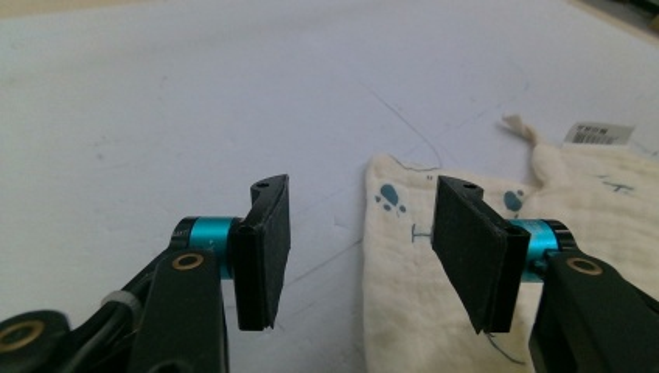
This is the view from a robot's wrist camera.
Is the camera closer to the spot at pixel (507, 19) than to the spot at pixel (378, 89)?
No.

Any idea how far the spot at pixel (299, 316) is from the spot at pixel (502, 254) (inches)? Number only.
3.0

What's the range from the camera to the spot at pixel (299, 316) (inches)? Number only.
4.7

